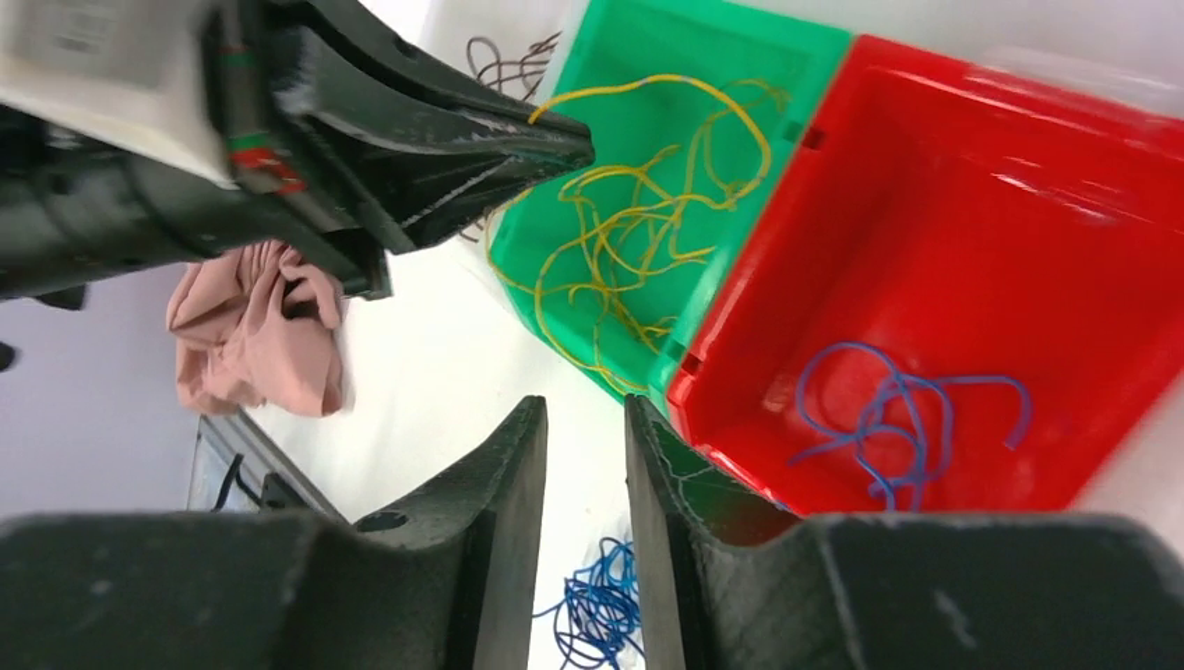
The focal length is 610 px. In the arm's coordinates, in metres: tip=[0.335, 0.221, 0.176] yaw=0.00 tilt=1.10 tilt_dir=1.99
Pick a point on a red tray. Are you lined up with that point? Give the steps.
Red tray: at (968, 237)
Spot straight below the gripper: (805, 389)
Offset right in the picture ≈ 0.066 m
Offset up in the picture ≈ 0.060 m
Picture right, in the arm's axes = (cos(yaw), sin(yaw)) = (cos(0.00), sin(0.00)) = (1.000, 0.000)
Picture up, in the arm's axes = (-sin(yaw), cos(yaw)) = (0.000, 1.000)
Move = offset right × picture right + offset up × picture up = 0.066 × (1.000, 0.000) + 0.060 × (0.000, 1.000) = (0.066, 0.060) m
New position = tip + move = (0.335, 0.221) + (0.066, 0.060) = (0.401, 0.281) m
Distance to move = √(0.066² + 0.060²) = 0.089 m
Lined up (within 0.02 m)? 0.089 ≥ 0.02, so no
